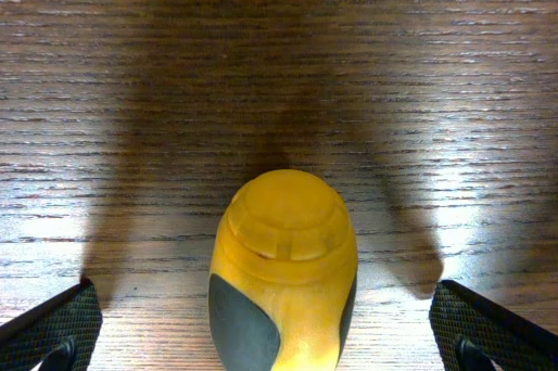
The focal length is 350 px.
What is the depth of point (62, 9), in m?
0.062
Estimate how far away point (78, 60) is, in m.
0.066
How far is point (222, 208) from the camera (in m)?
0.083
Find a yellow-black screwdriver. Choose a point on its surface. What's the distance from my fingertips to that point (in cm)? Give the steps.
Where the fingertips would meet: pixel (264, 301), depth ≈ 9.5 cm
Yellow-black screwdriver: pixel (284, 261), depth ≈ 5.6 cm
Forward = object depth - fingertip depth = 5.6 - 9.5 = -3.9 cm
Right of the fingertips ≈ 0.4 cm
Down from the fingertips ≈ -2.0 cm
Straight-line distance = sqrt(forward^2 + right^2 + down^2) = sqrt((-3.9)^2 + 0.4^2 + (-2.0)^2) = 4.4 cm
